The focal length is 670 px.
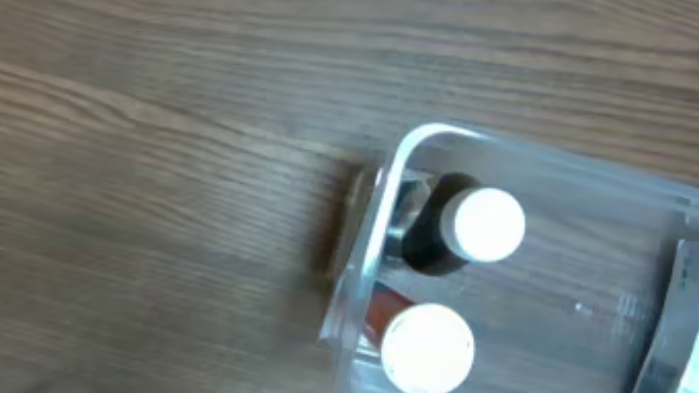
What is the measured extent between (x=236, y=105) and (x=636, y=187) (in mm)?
241

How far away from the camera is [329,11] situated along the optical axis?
0.379m

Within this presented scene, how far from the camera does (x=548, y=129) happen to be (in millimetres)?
406

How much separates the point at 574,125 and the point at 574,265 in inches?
3.22

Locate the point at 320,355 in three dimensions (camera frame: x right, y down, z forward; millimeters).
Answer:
(-17, 90, 376)

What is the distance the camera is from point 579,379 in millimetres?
409

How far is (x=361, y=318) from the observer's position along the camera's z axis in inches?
11.00

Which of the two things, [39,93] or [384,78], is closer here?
[39,93]

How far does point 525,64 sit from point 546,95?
0.022 metres

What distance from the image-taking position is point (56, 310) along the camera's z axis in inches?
13.59

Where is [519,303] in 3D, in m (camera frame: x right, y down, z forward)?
(0.098, 0.063, 0.401)

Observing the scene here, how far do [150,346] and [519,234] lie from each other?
0.206m

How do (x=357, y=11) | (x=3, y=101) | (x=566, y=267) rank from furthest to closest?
(x=566, y=267)
(x=357, y=11)
(x=3, y=101)

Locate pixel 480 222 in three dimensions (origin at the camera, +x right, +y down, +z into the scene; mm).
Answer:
(51, 10, 271)

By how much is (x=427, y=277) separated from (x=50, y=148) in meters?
0.223

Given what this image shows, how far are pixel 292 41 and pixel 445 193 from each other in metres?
0.132

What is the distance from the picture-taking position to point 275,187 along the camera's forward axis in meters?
0.371

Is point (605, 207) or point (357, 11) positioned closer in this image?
point (357, 11)

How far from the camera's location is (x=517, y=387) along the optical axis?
0.401 metres

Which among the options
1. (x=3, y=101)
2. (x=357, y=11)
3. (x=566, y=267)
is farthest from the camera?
(x=566, y=267)

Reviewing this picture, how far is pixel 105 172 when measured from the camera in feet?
1.154

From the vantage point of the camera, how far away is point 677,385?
0.370 metres
